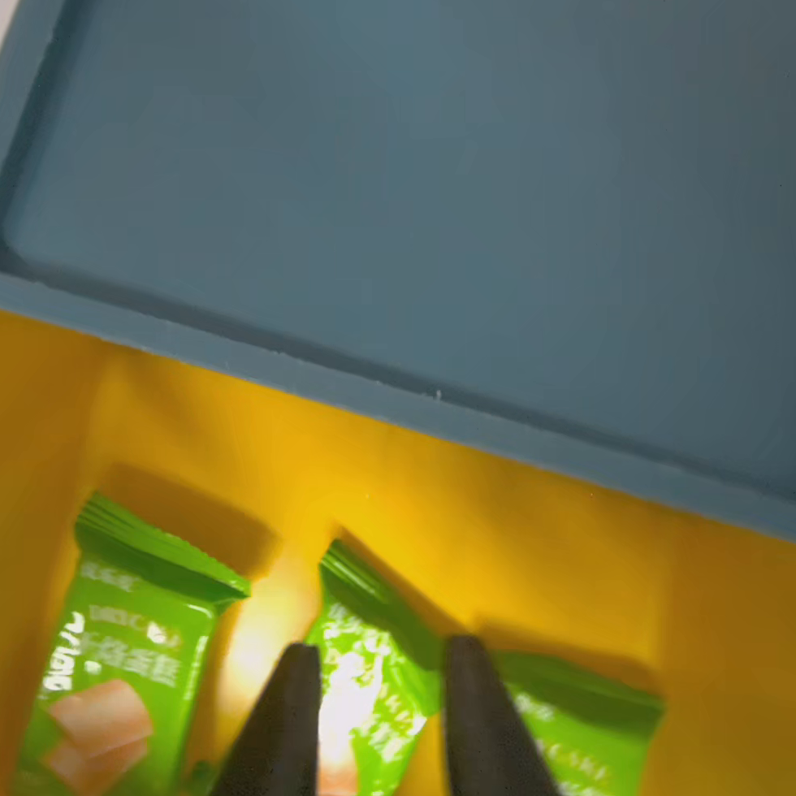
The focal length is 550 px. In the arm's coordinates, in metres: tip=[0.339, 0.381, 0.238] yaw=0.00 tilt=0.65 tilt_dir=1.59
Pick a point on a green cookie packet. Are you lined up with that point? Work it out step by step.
Green cookie packet: pixel (588, 718)
Going straight down, the gripper lands at: (340, 555)
Error right in the image ≈ 0.073 m
Error up in the image ≈ -0.041 m
Image right, in the arm's axes = (cos(yaw), sin(yaw)) = (cos(0.00), sin(0.00)) = (1.000, 0.000)
Image up, in the arm's axes = (-sin(yaw), cos(yaw)) = (0.000, 1.000)
Move = error right * image right + error up * image up = 0.073 * (1.000, 0.000) + (-0.041) * (0.000, 1.000) = (0.073, -0.041) m
Goal = tip + move = (0.339, 0.381) + (0.073, -0.041) = (0.412, 0.340) m
Length of the move = sqrt(0.073^2 + (-0.041)^2) = 0.084 m
Lined up (within 0.02 m)? 0.084 >= 0.02, so no
